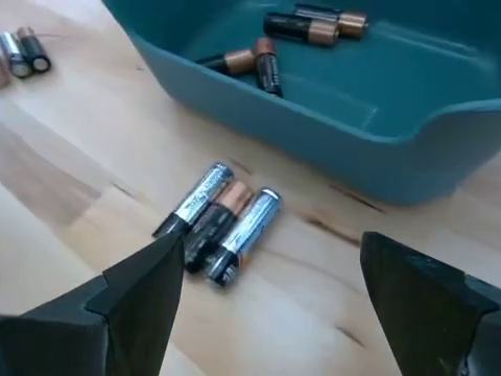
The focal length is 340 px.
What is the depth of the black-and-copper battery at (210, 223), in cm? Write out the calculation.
True size ≈ 1.5 cm
Edges: (200, 216), (226, 234)
Size in the image = √((226 − 200)² + (234 − 216)²) = 32 px
Distance = focal length × true size ÷ size in the image = 340 × 1.5 ÷ 32 = 15.9 cm
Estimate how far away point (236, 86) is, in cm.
14.0
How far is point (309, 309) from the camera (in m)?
0.139
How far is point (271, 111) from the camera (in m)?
0.139
